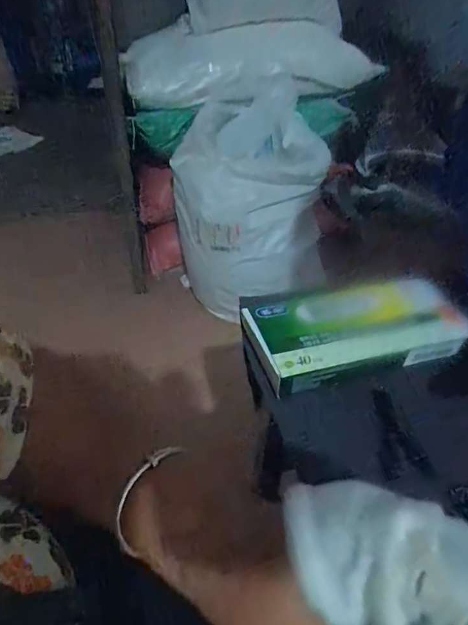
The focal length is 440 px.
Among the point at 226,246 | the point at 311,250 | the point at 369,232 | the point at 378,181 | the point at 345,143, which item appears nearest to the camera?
the point at 226,246

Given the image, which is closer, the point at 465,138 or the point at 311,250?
the point at 311,250

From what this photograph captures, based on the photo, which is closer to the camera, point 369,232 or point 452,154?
point 452,154

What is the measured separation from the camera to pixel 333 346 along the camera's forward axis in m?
0.347

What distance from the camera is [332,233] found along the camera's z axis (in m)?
1.592

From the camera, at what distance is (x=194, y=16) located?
105.4 centimetres

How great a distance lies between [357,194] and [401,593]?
4.840 ft

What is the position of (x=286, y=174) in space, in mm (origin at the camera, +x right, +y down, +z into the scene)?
(124, -323, 1024)

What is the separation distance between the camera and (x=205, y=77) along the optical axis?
1.089m

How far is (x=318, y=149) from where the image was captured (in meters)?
1.060

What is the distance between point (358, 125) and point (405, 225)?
48.6cm

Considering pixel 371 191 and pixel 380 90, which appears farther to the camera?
pixel 371 191

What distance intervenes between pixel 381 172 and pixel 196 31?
715mm

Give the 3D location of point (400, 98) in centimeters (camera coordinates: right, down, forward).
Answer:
(47.1, -60.4, 124.0)

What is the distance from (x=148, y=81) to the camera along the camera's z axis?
103.0 centimetres

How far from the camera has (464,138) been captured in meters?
1.386

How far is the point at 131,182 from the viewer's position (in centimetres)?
120.6

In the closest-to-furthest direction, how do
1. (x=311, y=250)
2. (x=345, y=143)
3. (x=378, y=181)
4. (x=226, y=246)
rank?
(x=226, y=246), (x=311, y=250), (x=345, y=143), (x=378, y=181)

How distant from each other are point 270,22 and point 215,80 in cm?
23.1

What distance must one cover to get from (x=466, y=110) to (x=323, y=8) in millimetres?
532

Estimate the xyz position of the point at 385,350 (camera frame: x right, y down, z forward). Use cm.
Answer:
(11.8, 2.9, 34.3)

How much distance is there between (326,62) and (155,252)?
702 millimetres

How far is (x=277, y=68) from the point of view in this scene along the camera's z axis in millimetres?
1123
